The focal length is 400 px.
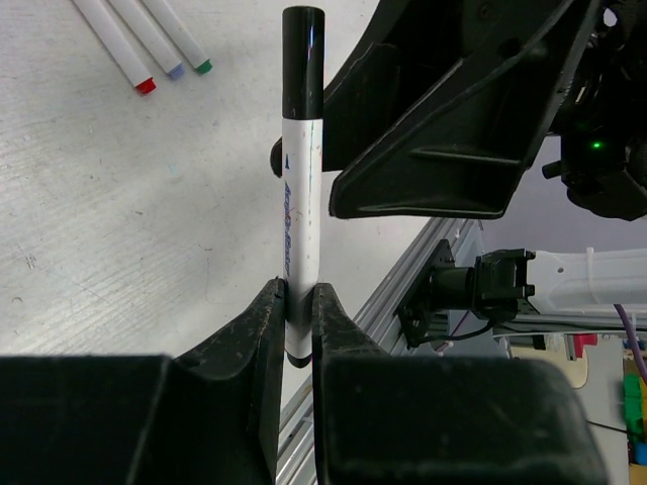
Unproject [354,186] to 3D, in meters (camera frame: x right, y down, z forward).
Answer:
(0.013, -0.020, 0.135)

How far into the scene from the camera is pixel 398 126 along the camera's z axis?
13.9 centimetres

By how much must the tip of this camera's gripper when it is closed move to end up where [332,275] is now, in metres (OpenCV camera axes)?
(0.022, 0.013, 0.260)

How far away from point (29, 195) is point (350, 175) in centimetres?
17.5

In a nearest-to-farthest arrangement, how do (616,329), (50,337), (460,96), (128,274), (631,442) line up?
1. (460,96)
2. (50,337)
3. (128,274)
4. (616,329)
5. (631,442)

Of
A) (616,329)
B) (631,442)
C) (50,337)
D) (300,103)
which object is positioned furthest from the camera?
(631,442)

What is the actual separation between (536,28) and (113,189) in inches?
8.95

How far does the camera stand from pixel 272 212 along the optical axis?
1.136 feet

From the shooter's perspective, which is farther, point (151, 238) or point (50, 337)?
point (151, 238)

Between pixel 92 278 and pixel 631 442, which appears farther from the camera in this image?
pixel 631 442

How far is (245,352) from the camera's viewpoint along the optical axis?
0.082m

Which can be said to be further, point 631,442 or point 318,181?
point 631,442

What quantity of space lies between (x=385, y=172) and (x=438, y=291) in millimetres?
459

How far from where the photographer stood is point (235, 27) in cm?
32.5

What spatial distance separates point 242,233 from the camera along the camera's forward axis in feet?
1.043

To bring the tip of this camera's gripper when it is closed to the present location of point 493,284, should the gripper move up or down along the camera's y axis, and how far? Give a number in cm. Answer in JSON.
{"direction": "down", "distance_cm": 3.1}

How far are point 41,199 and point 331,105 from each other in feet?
0.530

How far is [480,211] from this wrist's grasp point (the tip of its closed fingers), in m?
0.084

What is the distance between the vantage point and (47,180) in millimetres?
211

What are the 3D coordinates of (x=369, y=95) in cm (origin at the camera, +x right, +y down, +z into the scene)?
(2.4, -6.7, 17.4)

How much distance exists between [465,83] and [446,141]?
0.84 inches

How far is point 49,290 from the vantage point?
8.22 inches

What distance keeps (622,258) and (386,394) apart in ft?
1.675

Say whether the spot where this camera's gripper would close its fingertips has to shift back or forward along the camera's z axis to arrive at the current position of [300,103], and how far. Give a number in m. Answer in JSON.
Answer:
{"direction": "back", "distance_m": 0.034}

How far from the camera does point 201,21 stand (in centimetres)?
29.9

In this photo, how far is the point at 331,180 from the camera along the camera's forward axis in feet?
1.368

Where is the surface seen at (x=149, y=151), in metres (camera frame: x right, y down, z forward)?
(-0.109, -0.063, 0.259)
